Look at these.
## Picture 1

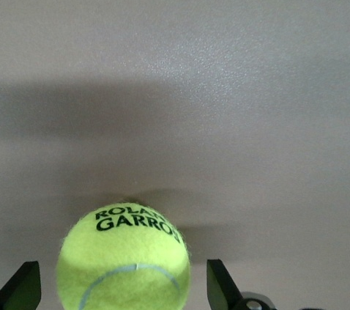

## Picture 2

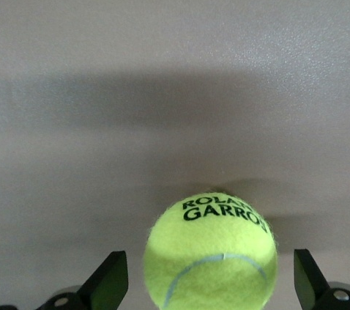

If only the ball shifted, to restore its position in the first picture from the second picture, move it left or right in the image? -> left
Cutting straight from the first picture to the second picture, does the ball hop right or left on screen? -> right
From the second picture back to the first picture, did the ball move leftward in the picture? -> yes
